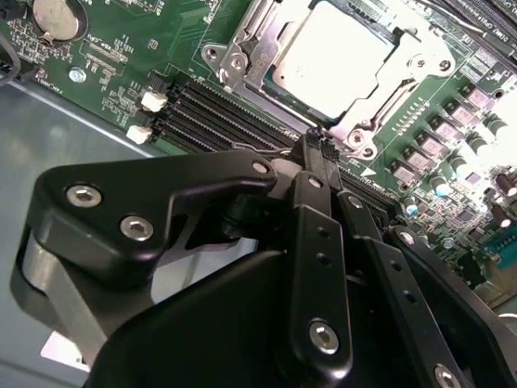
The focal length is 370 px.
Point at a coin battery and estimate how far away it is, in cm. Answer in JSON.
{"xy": [58, 14], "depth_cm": 16.1}
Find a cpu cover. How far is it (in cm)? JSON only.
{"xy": [242, 47], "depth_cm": 16.6}
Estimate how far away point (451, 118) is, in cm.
18.0
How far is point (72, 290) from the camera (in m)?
0.066
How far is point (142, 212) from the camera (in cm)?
7.5
